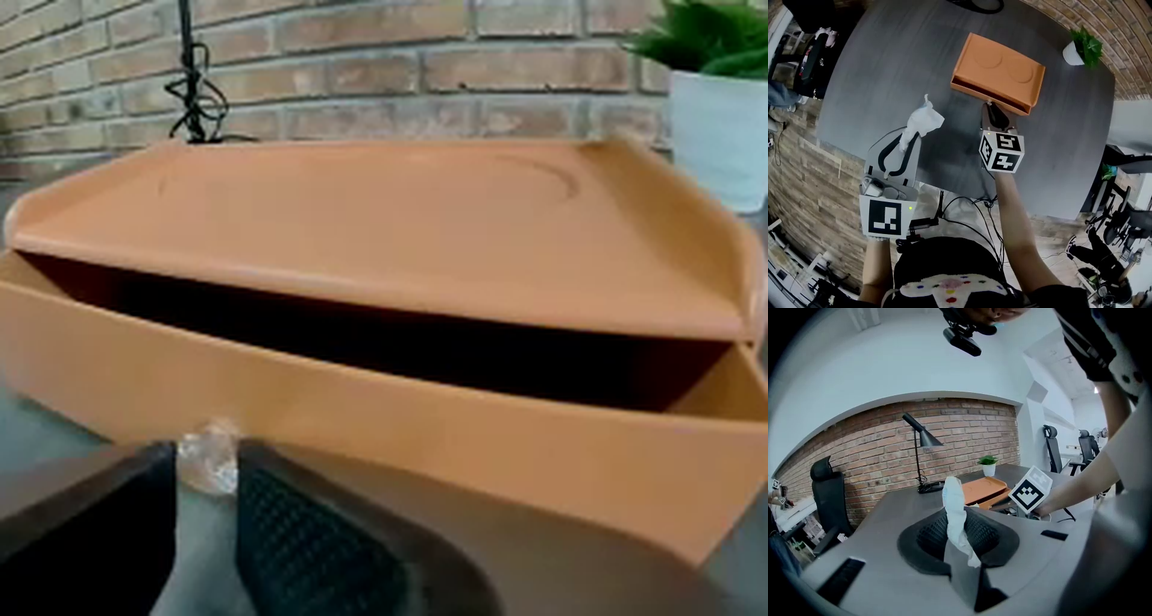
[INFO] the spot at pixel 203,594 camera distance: 11.2 centimeters
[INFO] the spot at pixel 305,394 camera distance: 11.5 centimeters
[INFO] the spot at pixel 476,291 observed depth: 12.1 centimeters
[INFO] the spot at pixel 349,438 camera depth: 12.0 centimeters
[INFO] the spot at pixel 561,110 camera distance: 50.6 centimeters
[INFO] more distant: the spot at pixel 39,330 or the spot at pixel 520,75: The spot at pixel 520,75
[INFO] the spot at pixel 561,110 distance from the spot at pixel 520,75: 6.2 centimeters
